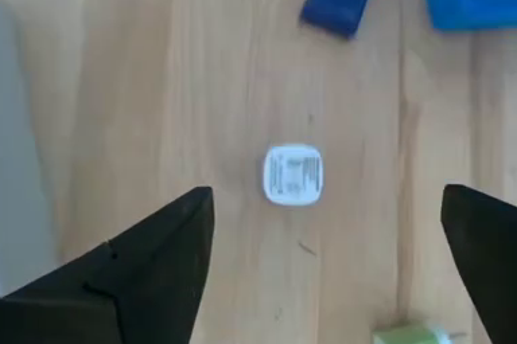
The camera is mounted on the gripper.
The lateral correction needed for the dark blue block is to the right.
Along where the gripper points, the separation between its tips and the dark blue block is 7 inches.
